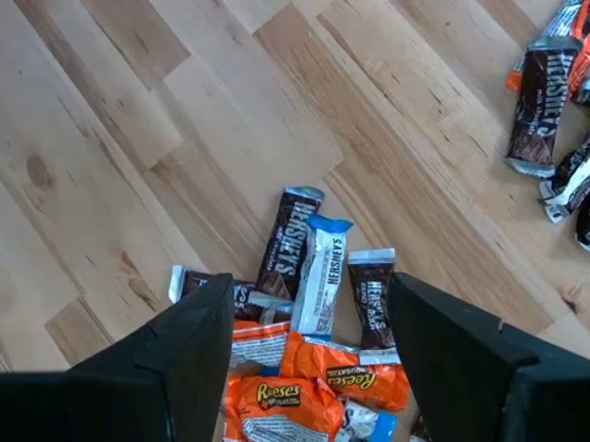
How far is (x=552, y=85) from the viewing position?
0.840 feet

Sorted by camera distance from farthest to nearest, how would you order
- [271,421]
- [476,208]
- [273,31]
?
[273,31] > [476,208] > [271,421]

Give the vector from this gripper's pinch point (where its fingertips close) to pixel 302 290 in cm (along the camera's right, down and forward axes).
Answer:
(-0.1, 2.7, 15.7)

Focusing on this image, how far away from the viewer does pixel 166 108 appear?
30.3 centimetres

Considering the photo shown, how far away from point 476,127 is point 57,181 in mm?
316

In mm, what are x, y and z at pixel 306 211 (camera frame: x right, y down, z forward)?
(8, -6, 275)

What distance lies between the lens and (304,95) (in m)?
0.292

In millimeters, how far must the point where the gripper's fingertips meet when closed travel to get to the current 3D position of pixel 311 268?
156

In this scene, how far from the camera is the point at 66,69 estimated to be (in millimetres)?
314

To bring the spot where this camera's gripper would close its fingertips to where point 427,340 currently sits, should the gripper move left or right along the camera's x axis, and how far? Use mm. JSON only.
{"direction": "right", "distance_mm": 22}

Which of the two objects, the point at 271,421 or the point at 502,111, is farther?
the point at 502,111

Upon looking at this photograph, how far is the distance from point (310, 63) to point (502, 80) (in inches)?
5.24

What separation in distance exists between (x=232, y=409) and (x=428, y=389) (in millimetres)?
211

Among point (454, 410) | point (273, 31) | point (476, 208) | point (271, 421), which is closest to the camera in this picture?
point (454, 410)

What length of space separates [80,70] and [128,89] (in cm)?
4.6

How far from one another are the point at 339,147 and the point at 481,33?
0.126 meters

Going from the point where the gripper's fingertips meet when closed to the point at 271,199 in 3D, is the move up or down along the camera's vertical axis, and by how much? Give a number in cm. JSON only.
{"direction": "up", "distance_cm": 3.5}

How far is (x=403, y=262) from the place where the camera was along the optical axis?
0.277 metres

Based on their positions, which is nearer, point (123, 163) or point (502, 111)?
point (502, 111)

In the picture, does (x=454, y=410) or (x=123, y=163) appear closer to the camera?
(x=454, y=410)

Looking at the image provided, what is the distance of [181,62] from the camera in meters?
0.304

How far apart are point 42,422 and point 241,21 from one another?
12.45 inches

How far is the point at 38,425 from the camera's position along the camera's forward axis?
3.5 cm

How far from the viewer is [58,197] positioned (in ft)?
1.007

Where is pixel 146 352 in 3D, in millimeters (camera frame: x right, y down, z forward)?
(-23, 21, 62)

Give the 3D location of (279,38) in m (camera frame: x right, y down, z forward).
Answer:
(-0.012, -0.136, 0.297)

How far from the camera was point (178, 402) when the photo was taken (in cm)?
6.3
